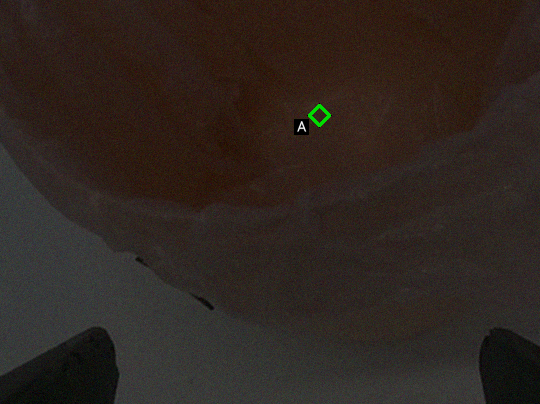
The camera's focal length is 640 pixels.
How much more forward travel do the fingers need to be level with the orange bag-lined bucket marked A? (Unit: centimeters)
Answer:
29.0 centimeters
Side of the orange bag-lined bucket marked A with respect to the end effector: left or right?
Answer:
Right
